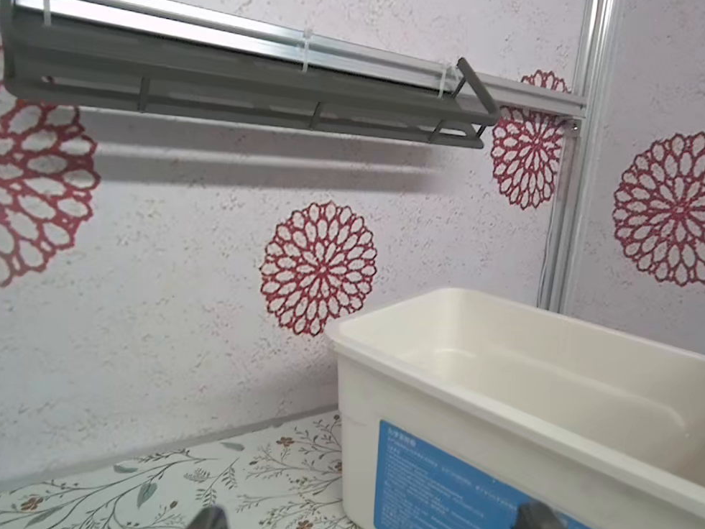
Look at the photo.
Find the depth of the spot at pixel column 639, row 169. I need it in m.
The depth is 0.735 m.
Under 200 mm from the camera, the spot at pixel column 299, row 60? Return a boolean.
False
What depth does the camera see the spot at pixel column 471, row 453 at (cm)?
Around 33.8 cm.
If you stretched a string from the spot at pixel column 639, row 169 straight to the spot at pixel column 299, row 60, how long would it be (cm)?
Roughly 55.7 cm.
